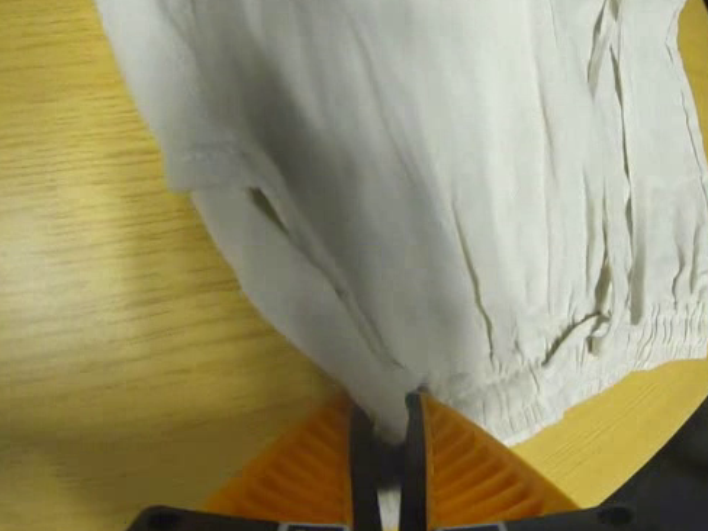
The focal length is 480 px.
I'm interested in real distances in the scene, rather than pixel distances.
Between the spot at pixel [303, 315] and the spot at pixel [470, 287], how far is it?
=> Roughly 5.8 cm.
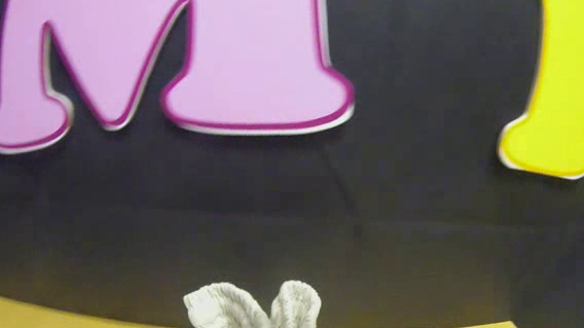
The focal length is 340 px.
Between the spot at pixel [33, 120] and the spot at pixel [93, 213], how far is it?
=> Roughly 13.5 cm.
